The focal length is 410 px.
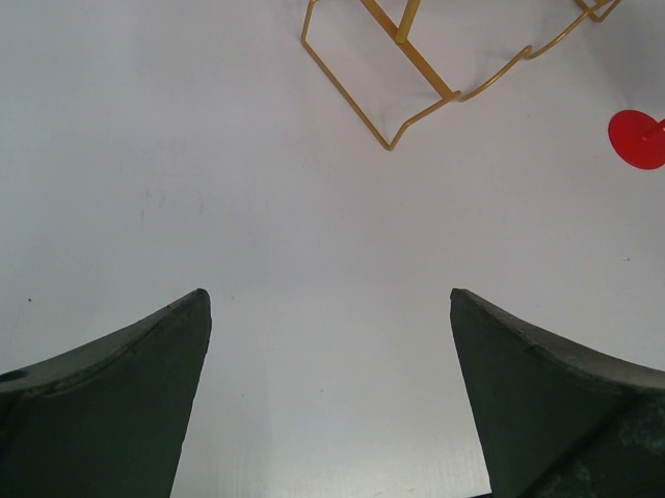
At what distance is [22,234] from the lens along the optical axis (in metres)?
0.322

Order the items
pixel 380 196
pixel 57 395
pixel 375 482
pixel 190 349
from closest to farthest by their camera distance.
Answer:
pixel 57 395 → pixel 190 349 → pixel 375 482 → pixel 380 196

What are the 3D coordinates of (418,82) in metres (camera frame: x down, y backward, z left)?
(-0.175, -0.421, -0.086)

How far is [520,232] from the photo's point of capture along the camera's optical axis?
0.391 metres

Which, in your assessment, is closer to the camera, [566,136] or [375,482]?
[375,482]

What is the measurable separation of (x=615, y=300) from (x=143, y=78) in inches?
19.56

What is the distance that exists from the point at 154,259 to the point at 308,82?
224 mm

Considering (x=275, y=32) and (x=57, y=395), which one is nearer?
(x=57, y=395)

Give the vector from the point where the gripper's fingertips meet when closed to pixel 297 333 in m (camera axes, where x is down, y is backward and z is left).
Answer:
(0.051, -0.185, 0.029)

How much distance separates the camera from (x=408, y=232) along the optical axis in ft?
1.224

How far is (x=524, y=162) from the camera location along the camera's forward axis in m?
0.414

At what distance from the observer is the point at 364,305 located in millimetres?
349

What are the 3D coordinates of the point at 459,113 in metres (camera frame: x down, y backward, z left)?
(-0.142, -0.419, -0.129)

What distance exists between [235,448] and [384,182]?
0.853ft

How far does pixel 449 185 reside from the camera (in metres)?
0.394

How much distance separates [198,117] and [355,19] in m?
0.203

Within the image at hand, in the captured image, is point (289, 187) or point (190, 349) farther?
point (289, 187)

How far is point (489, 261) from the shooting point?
378 mm

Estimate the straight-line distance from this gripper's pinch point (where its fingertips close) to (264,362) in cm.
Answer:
19.7

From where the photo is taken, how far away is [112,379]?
0.275 ft

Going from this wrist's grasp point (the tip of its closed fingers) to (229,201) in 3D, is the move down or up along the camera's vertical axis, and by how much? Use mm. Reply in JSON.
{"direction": "up", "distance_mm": 61}

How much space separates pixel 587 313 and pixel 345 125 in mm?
293

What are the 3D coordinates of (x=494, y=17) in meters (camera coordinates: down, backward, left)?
(-0.270, -0.463, -0.184)

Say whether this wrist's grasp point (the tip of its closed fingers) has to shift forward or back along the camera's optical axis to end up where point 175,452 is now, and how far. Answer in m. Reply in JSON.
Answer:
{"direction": "back", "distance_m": 0.033}

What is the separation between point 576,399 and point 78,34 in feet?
1.567

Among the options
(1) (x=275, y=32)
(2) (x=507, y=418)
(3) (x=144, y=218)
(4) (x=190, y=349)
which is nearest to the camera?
(2) (x=507, y=418)

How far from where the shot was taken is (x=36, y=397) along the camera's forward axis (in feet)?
0.205
